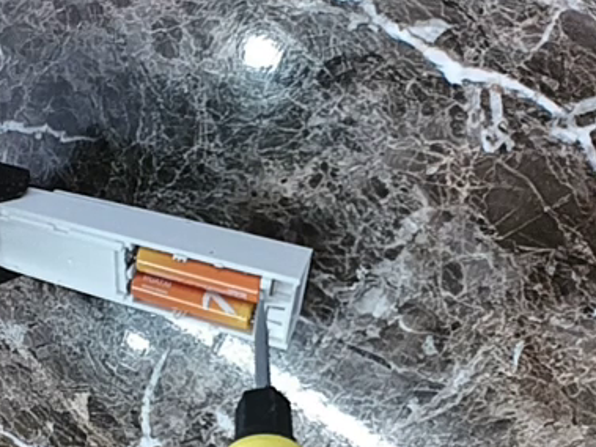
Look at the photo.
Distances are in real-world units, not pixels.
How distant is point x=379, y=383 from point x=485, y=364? 3.8cm
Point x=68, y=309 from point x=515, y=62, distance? 21.3cm
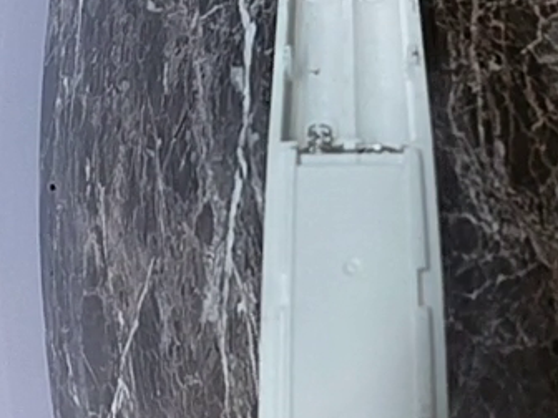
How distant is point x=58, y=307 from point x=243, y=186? 30.1cm
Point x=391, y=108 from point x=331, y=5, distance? 2.8cm
